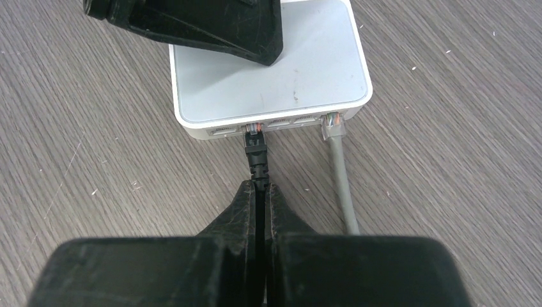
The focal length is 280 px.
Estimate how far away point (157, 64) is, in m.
0.168
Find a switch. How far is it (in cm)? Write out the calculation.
Pixel: (269, 84)
Endpoints: (171, 81), (363, 53)
Apparent size = sqrt((363 - 171)**2 + (81 - 53)**2) = 194 px
Real size ~ 10.1 cm
Distance from the camera = focal length * real size / apparent size = 280 * 10.1 / 194 = 14.6 cm
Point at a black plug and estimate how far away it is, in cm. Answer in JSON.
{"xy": [255, 148], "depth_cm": 14.1}
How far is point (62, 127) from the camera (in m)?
0.157
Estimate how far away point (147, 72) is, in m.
0.166
